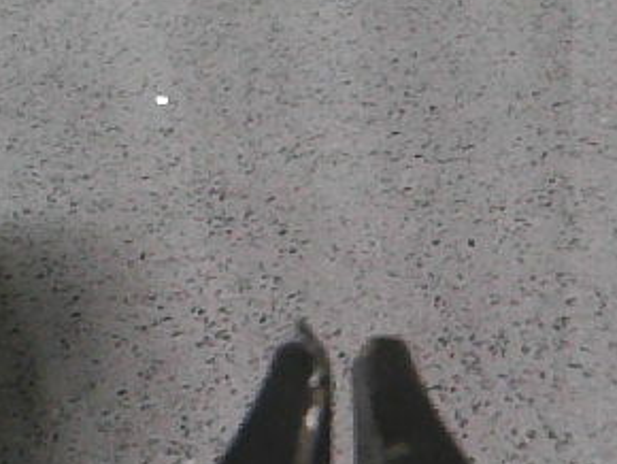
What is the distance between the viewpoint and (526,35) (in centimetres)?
42.4

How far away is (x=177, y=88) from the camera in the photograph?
0.427 meters

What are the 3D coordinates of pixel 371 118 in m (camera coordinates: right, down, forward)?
(0.024, -0.043, 0.394)

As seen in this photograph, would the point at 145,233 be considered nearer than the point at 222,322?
No

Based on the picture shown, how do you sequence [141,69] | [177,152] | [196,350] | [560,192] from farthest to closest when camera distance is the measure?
1. [141,69]
2. [177,152]
3. [560,192]
4. [196,350]

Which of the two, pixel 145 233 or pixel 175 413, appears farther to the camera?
pixel 145 233

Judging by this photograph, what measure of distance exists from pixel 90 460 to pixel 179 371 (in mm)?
36

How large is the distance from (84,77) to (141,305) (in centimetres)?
14.8

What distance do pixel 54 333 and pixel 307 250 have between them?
83 mm

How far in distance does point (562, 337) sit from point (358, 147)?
11.5 centimetres

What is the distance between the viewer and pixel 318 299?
0.324m

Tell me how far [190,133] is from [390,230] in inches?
3.97

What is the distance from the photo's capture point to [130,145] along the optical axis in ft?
1.310

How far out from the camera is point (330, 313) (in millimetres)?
318

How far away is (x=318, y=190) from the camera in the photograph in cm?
36.4

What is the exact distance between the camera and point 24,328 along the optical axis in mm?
332

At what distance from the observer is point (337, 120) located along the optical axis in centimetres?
39.6

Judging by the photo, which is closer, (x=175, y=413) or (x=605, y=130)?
(x=175, y=413)

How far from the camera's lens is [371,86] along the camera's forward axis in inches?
16.15

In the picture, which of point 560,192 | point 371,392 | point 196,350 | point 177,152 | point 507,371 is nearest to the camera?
point 371,392

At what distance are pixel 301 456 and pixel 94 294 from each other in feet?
0.849

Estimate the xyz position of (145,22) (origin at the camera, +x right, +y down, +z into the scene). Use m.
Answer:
(-0.075, -0.096, 0.474)

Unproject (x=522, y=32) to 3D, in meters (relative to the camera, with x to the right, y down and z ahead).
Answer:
(0.089, -0.083, 0.426)
